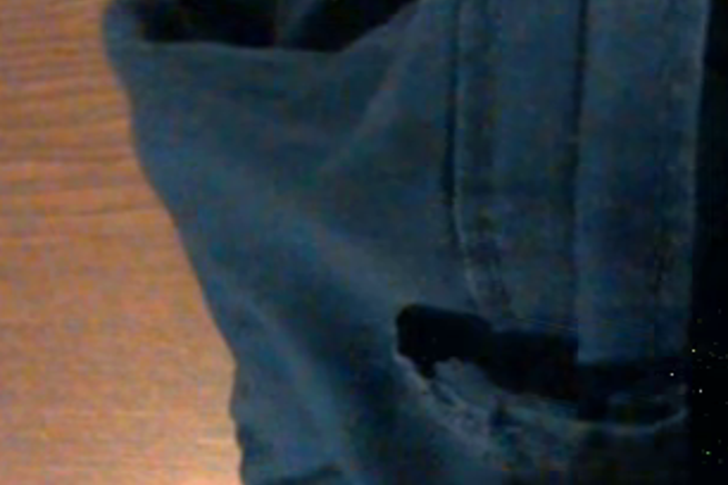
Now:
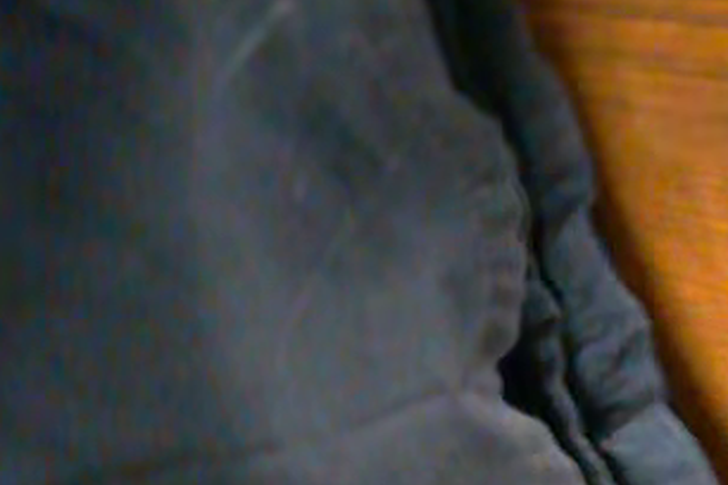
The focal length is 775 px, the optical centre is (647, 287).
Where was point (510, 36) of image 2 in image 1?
out of view
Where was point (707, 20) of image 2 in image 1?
out of view
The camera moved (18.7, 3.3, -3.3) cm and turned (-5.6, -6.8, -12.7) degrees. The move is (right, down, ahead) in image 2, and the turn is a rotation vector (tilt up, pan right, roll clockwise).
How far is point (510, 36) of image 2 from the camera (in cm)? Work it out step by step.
Same point in image 1: out of view, so can't triangulate
Depth by eye: about 14.0 cm
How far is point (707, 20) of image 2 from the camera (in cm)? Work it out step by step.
Same point in image 1: out of view, so can't triangulate
Depth by eye: about 12.6 cm
